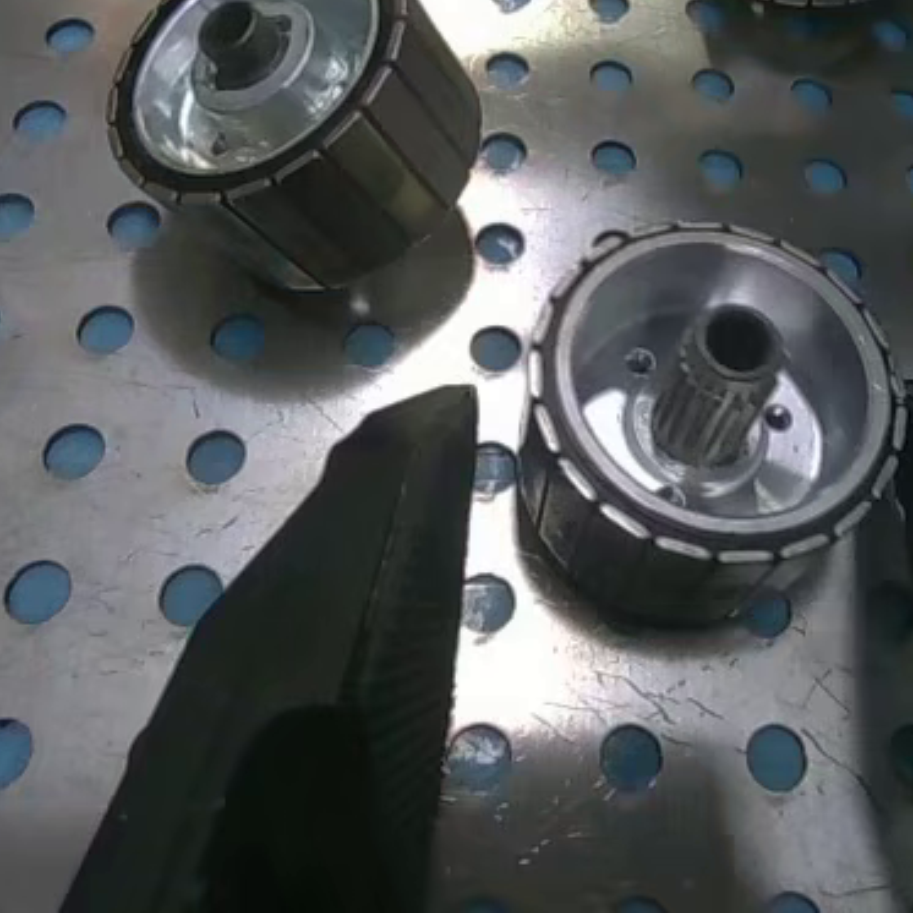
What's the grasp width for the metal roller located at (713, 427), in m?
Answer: 0.043 meters
